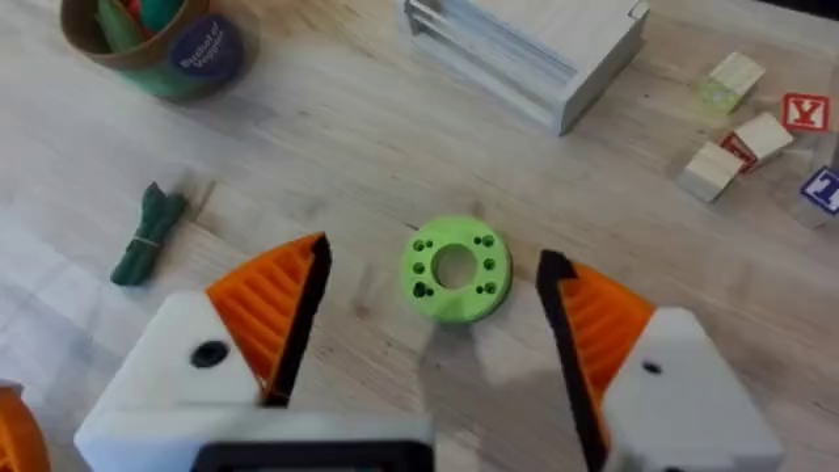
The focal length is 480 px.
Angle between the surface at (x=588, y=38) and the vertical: 89 degrees
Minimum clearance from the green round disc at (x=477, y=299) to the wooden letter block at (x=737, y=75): 21 cm
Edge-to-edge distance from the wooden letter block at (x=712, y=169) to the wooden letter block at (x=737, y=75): 4 cm
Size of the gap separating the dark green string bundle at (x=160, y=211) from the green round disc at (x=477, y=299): 23 cm
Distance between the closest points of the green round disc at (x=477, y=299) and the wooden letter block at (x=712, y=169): 15 cm
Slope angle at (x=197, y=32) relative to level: 83 degrees
